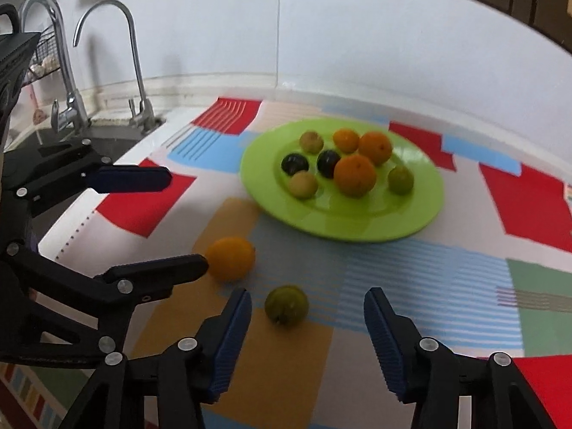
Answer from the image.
If this photo were rotated 90 degrees clockwise, would the green fruit @ column 285, row 305 be above or below the faucet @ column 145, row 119? below
Cutting the photo along a vertical line between the faucet and the green fruit @ column 285, row 305, which half, right or left, would the faucet end up in? left
Would a depth camera at this viewpoint give the faucet a greater depth reading than the green fruit @ column 285, row 305? yes
Would the camera flash's light be stronger by the time it reached the orange @ column 230, row 257 than at the faucet? yes
To slide the green plate @ column 378, row 216 to the nearest side edge of the photo, which way should it move, right or left? right
